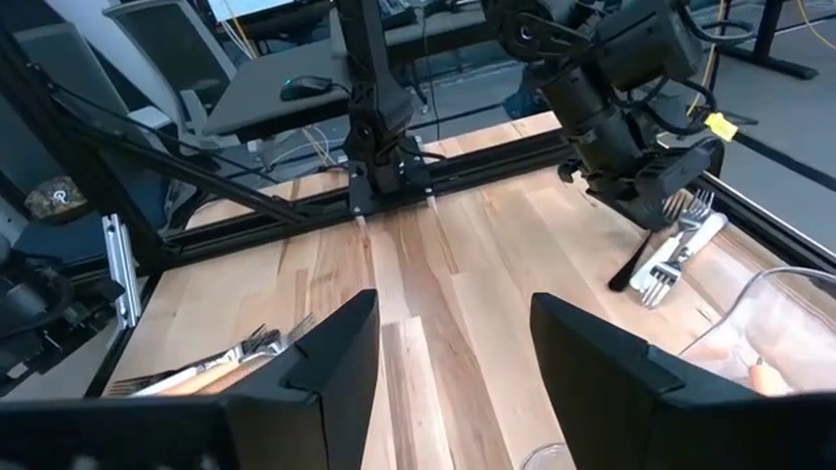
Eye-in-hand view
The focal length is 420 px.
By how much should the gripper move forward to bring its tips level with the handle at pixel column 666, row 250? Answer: 31.9 centimetres along the approach axis.
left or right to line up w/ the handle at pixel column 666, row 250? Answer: right
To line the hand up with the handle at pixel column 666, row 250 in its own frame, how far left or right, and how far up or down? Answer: Move the gripper 24.5 centimetres to the right and 11.8 centimetres down.
